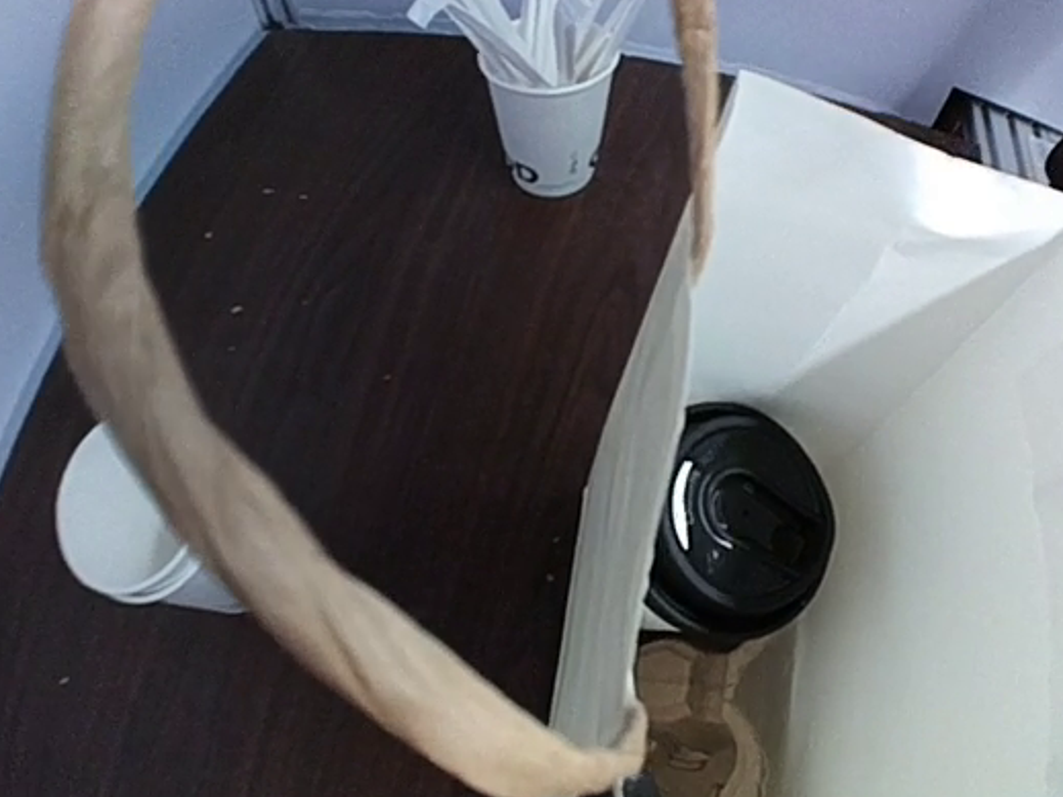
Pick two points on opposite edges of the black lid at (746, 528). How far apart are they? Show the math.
Actual size ≈ 7.9 cm
Opposite edges: (721, 640), (772, 421)
Size in the image = √((772 − 721)² + (640 − 421)²) = 225 px
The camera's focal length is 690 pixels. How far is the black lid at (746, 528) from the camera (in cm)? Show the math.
Distance = focal length × actual size / size in the image = 690 × 7.9 / 225 = 24.2 cm
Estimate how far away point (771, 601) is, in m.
0.225
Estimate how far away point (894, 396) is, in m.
0.237
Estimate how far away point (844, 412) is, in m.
0.249
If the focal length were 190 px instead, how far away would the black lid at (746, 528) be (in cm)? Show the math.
Distance = focal length × actual size / size in the image = 190 × 7.9 / 225 = 6.7 cm
